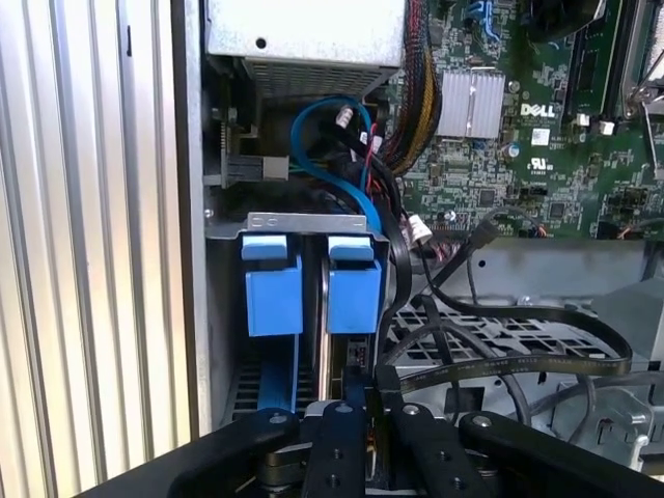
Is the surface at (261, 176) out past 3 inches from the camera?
Yes.
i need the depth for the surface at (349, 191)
Around 7.9 inches.
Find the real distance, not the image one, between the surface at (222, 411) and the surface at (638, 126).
Around 13.4 inches.
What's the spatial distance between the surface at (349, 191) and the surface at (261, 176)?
Around 2.1 inches.
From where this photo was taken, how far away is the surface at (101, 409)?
Around 12.6 inches.
